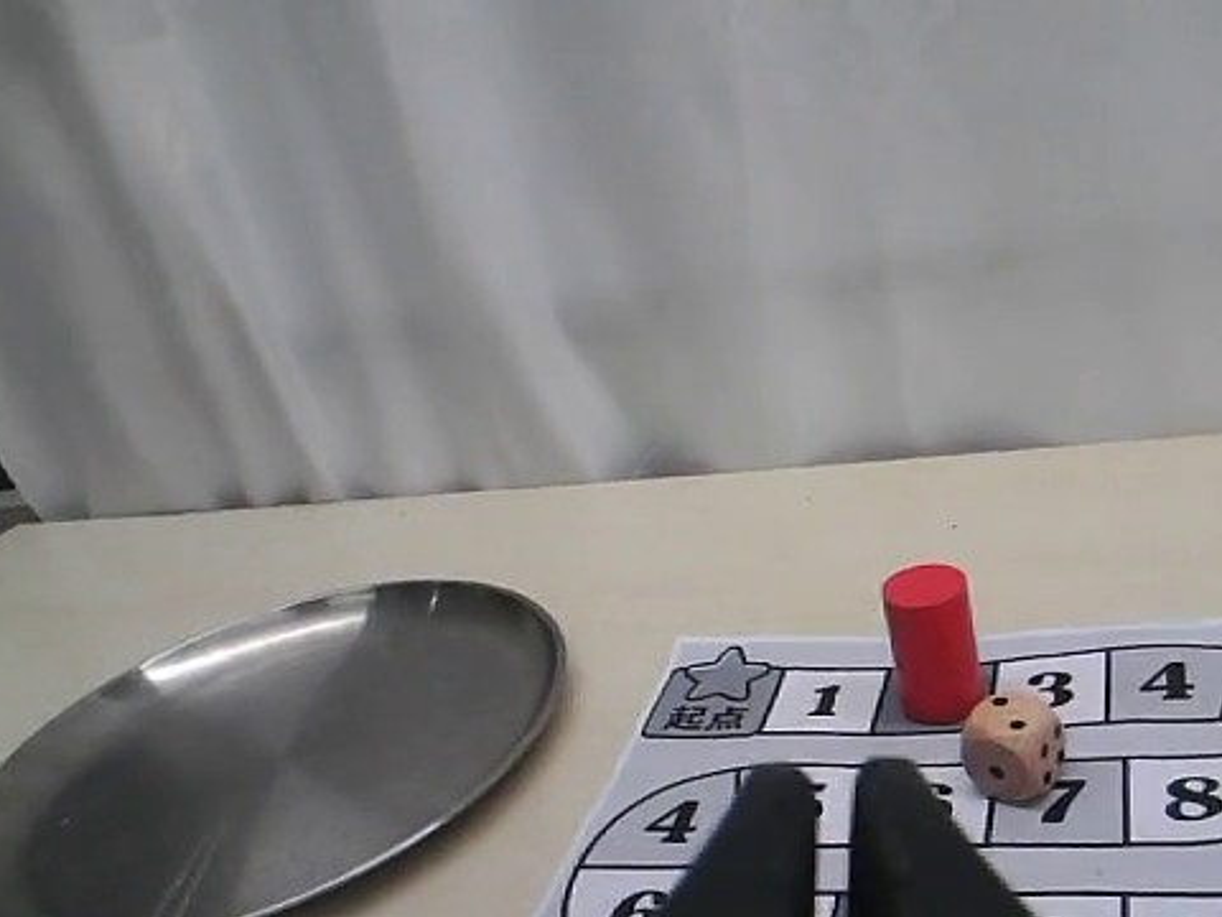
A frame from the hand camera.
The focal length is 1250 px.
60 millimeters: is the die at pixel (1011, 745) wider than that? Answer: no
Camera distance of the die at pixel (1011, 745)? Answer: 43.0 centimeters
